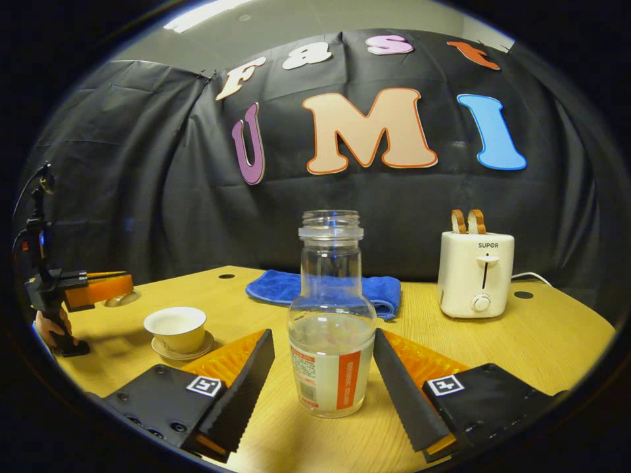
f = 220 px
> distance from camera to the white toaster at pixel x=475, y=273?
25.4 centimeters
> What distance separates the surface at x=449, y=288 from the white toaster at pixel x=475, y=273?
5.9 centimeters
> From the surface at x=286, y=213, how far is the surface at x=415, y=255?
42.1 centimeters
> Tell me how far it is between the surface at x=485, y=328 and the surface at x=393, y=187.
43.3 centimeters
